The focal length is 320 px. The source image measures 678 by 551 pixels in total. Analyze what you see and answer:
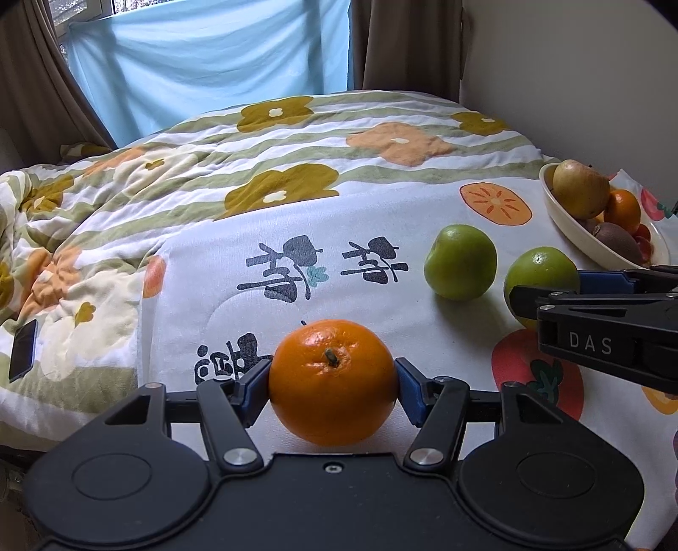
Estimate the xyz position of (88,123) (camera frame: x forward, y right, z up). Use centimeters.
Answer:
(94.9, -111.1, 77.6)

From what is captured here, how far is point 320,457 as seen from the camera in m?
0.06

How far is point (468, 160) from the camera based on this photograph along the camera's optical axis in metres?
0.73

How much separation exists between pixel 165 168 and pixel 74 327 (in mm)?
525

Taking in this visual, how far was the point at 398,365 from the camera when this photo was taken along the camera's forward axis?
0.430 ft

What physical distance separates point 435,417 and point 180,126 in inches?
48.14

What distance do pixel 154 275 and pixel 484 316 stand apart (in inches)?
10.53

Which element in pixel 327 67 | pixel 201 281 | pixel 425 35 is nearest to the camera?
pixel 201 281

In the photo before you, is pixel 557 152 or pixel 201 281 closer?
pixel 201 281

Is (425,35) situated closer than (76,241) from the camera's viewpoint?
No

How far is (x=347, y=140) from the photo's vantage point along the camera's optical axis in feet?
2.60

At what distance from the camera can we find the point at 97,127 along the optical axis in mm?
1001

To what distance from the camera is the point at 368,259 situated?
24.9 cm

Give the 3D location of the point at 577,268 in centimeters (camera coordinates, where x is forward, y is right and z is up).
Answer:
(23.8, 23.7, 2.6)

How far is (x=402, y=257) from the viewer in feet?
0.82

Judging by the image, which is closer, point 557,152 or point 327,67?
point 557,152

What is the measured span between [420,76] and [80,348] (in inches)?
63.61

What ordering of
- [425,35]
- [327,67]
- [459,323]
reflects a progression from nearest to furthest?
1. [459,323]
2. [425,35]
3. [327,67]

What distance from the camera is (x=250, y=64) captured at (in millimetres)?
1110

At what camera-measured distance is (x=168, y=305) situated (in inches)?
8.73

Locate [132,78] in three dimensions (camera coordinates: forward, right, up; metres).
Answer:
(0.944, -0.898, 0.968)

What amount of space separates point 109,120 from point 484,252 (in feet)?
5.36

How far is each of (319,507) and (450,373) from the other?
156 millimetres
